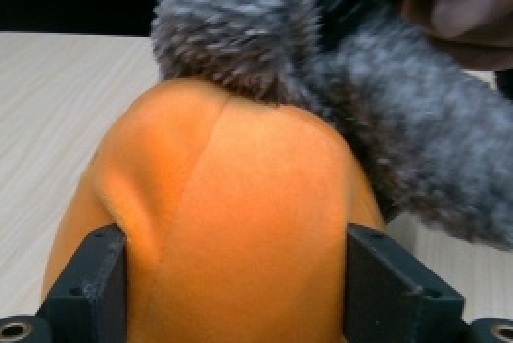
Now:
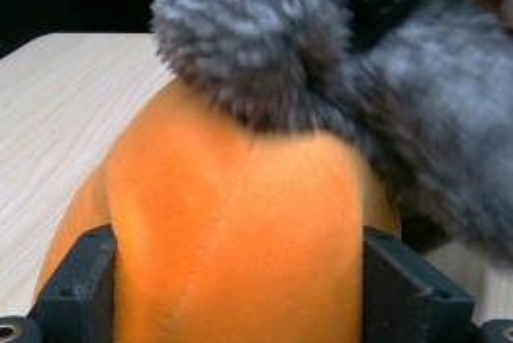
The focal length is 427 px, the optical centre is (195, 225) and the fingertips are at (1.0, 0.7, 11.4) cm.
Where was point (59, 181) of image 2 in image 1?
[21, 182]
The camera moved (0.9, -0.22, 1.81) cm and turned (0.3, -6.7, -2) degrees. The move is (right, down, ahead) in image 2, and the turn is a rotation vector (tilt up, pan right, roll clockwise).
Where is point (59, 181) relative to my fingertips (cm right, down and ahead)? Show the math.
In image 1: (21, 182)
Lens distortion: small
With the camera's turn undone = (21, 182) rotated by (-0.3, 6.7, 2) degrees = (78, 181)
Shift in x = 78 − 59 = 19 px
Pixels from centre = 78 − 195 = -117 px
Depth = (focal length × move right − pixels from centre × move ahead) / shift = (427 × 0.9 − (-117) × 1.81) / 19 = (384.3 − (-211.77)) / 19 = 596.07 / 19 = 31.4 cm
Right of the camera = (x − centre x) × depth / focal length = (59 − 195) × 31.4 / 427 = -10.0 cm
Down from the camera = (y − centre y) × depth / focal length = (181 − 225) × 31.4 / 427 = -3.2 cm
From the fingertips = (right, down, depth) − fingertips = (-10.0, -3.2, 31.4) − (1.0, 0.7, 11.4) = (-11.0, -3.9, 20.0) cm
Is that point where the fingertips would close? no
